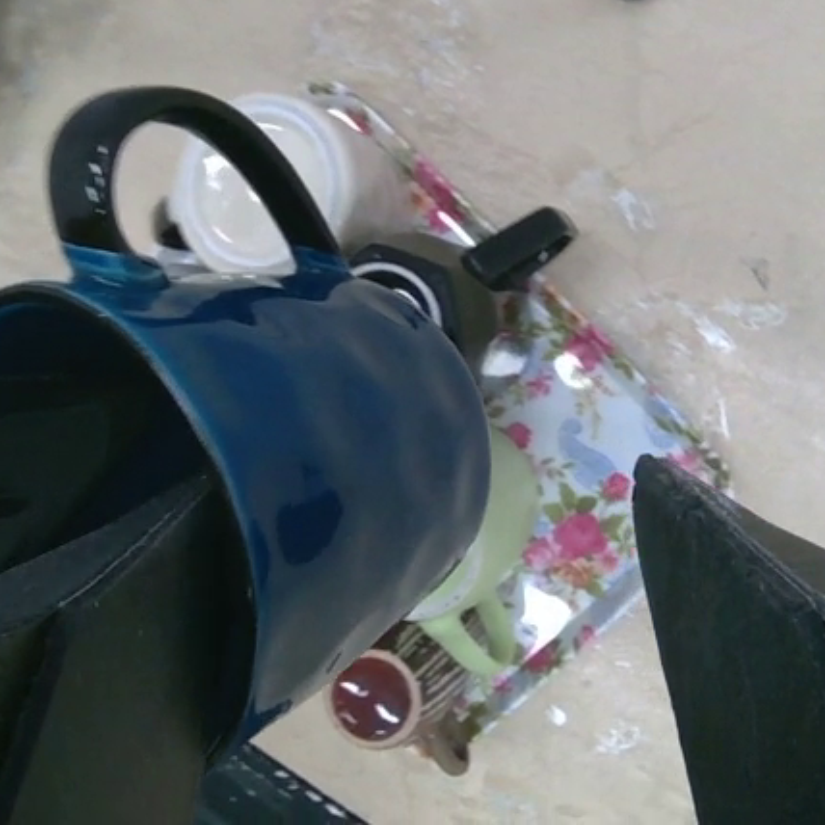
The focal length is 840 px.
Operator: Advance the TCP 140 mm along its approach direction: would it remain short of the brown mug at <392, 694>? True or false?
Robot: False.
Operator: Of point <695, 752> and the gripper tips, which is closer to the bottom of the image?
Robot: Point <695, 752>.
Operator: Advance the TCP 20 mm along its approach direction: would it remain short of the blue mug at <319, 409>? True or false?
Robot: False.
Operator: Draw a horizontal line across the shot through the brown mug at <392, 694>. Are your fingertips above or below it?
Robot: Above.
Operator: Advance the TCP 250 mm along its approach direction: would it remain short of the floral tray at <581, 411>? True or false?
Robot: False.
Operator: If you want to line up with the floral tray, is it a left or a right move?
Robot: Right.
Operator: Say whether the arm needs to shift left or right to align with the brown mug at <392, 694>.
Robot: Left.
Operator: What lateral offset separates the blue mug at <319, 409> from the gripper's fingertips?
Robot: Left by 19 mm.
